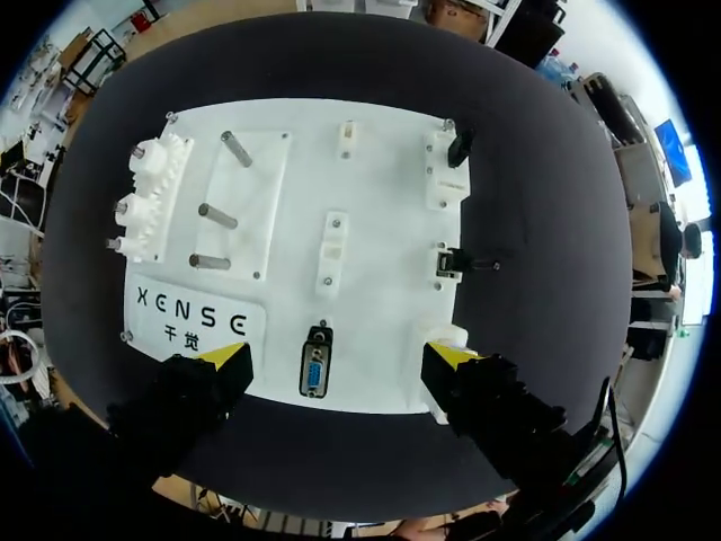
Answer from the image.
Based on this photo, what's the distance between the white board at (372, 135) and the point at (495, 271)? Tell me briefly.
Looks like 153 mm.

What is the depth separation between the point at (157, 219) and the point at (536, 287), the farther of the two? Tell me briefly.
24 mm, approximately.

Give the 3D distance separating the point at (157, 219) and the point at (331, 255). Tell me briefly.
Looks like 156 mm.

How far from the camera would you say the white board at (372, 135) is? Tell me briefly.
172 mm, roughly.

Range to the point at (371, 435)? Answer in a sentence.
The point at (371, 435) sits about 166 mm away.

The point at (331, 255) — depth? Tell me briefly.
Approximately 161 mm.

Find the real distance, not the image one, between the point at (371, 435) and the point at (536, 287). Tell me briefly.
About 207 mm apart.

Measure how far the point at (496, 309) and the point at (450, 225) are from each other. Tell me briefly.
Roughly 86 mm.

